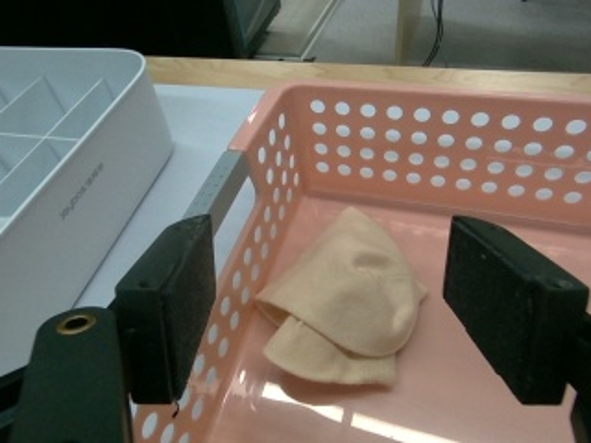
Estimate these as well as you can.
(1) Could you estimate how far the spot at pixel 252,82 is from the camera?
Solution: 43.4 centimeters
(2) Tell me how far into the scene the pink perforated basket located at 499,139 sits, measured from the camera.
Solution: 21.7 centimeters
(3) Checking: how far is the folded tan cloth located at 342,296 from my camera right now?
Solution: 19.3 centimeters
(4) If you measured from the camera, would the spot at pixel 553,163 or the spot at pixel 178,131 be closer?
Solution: The spot at pixel 553,163
